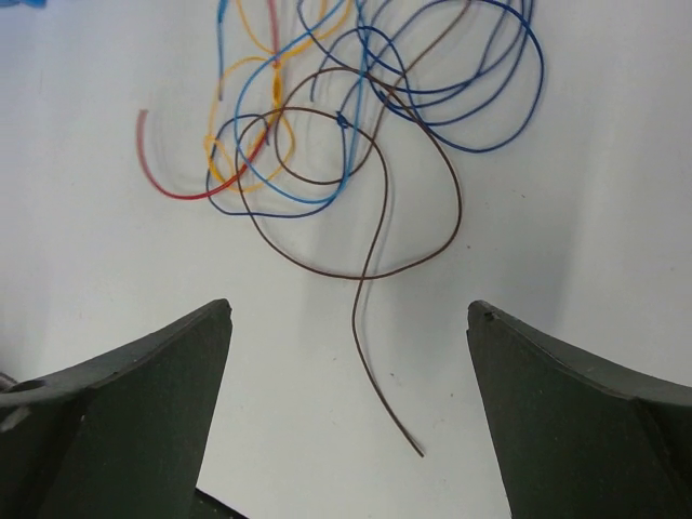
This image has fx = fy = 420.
[INFO] measured distance the point at (375,27) to the point at (177,247) (meters): 0.213
[INFO] the point at (358,256) ↔ the point at (543,155) distance (meters): 0.116
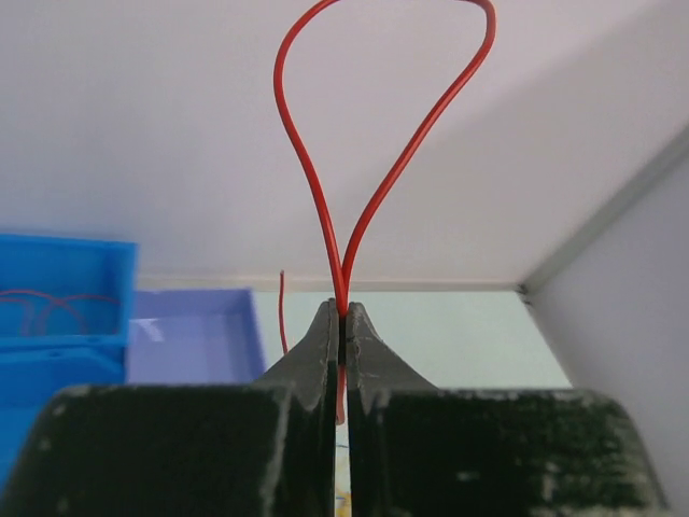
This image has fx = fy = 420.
[INFO] measured distance the point at (601,311) to the point at (545,313) (meters): 0.138
[INFO] the point at (542,240) ↔ the point at (287,367) distance (meters): 0.924
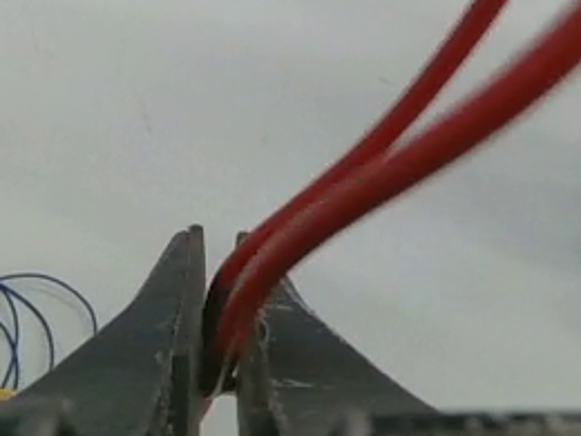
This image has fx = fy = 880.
[INFO] measured distance the point at (275,141) to the point at (23,358) (meters): 0.195
[INFO] the point at (356,133) ↔ the point at (188,218) distance (meters): 0.121
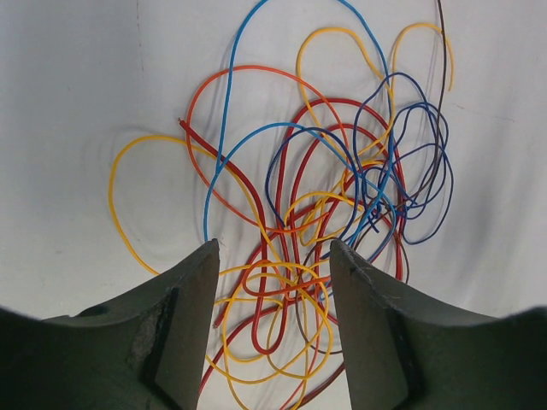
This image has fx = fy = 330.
[INFO] measured distance the point at (63,50) to the point at (282,172) (meters): 0.133
[INFO] the point at (318,13) ↔ the point at (250,246) distance (meters): 0.159
